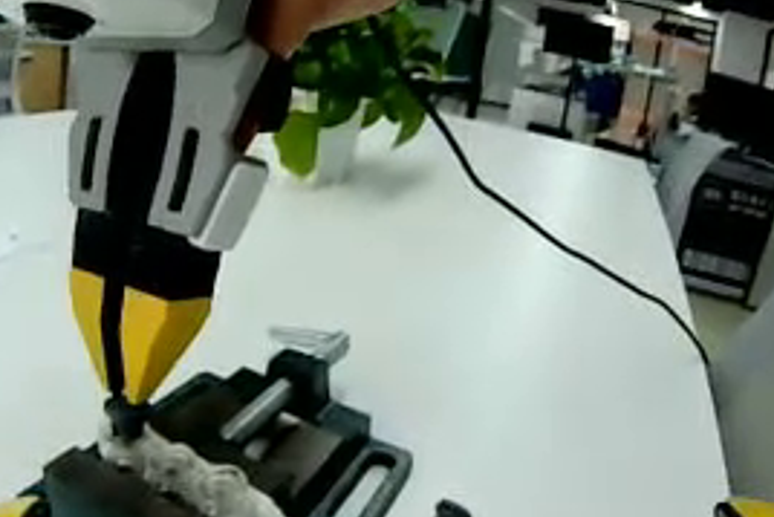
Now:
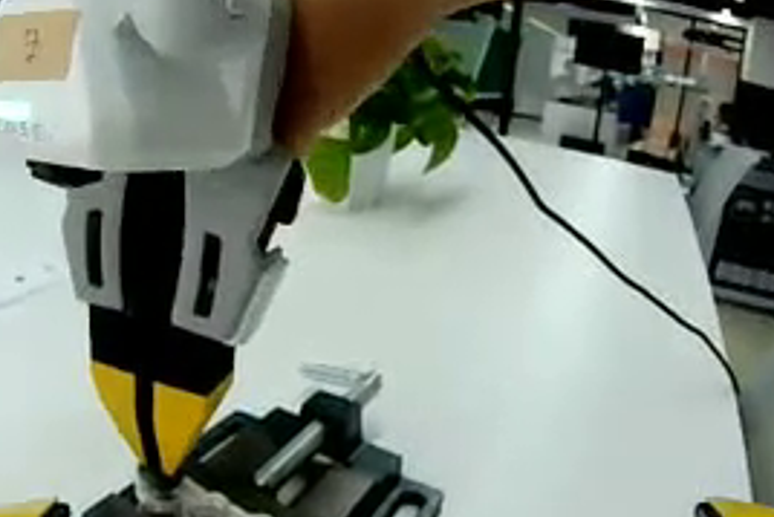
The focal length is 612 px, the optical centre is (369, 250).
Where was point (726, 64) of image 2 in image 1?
[696, 57]
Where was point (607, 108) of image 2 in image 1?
[576, 97]
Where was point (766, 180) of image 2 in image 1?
[734, 169]
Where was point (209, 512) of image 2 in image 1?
[172, 464]
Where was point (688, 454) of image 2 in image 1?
[662, 426]
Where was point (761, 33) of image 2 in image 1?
[731, 27]
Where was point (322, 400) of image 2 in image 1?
[289, 357]
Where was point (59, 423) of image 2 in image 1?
[22, 384]
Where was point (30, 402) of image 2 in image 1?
out of view
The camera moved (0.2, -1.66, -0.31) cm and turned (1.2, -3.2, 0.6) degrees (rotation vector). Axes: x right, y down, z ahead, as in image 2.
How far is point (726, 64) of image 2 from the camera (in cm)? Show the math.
In image 1: (696, 57)
Lens distortion: too large to triangulate
Estimated depth: about 523.0 cm
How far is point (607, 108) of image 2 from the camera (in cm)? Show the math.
In image 1: (576, 97)
Lens distortion: too large to triangulate
Estimated depth: about 418.1 cm
